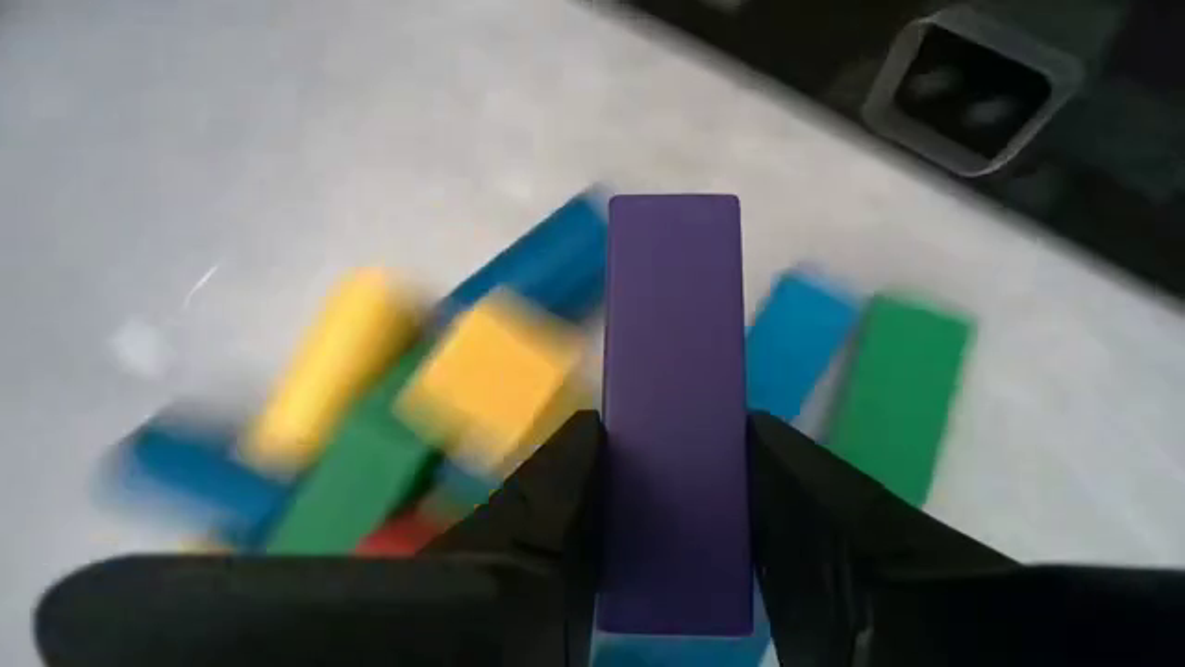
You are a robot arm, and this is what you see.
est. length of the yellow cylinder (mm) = 68
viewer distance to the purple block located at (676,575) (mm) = 87
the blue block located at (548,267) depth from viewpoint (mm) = 183
